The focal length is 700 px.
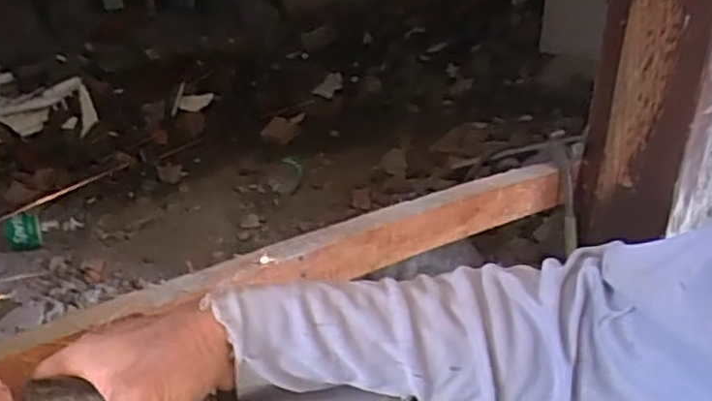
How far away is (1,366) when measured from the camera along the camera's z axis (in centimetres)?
56.5

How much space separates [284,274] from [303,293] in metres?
0.342

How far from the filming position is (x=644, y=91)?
0.883m

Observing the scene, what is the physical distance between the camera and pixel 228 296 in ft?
1.201

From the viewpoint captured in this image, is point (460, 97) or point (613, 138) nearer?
point (613, 138)

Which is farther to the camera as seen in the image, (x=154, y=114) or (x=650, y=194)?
(x=154, y=114)

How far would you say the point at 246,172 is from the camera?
2.000m

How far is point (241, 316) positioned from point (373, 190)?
4.626 ft

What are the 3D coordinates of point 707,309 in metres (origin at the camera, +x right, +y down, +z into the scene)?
(0.157, 0.051, 0.342)

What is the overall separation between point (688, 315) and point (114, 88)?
1999 millimetres

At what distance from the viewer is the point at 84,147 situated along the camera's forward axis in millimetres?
1950

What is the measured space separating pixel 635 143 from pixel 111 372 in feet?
2.439

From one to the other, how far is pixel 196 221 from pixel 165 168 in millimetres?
319

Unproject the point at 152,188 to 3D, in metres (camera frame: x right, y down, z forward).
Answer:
(-0.548, -0.034, 1.843)

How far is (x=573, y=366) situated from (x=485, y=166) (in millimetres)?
1272

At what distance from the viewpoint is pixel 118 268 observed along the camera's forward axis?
55.70 inches

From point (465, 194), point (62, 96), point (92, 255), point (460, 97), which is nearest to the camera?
point (465, 194)

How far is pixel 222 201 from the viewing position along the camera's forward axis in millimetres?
1790

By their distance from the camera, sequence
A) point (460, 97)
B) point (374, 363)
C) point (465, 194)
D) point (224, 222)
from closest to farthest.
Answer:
point (374, 363) → point (465, 194) → point (224, 222) → point (460, 97)

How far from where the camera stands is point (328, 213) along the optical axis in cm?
167.4

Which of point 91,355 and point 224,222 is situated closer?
point 91,355

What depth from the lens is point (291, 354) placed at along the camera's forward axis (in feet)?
1.242

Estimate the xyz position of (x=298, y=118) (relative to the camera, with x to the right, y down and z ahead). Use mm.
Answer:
(-196, -266, 2345)
